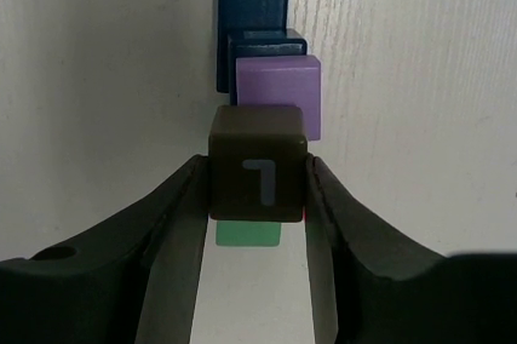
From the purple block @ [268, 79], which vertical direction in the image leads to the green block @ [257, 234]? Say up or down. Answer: down
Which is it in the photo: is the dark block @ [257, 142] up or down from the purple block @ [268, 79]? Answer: down
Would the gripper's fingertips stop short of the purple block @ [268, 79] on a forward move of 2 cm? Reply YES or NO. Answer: YES
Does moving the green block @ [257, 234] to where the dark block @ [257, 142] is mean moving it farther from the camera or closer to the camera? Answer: closer
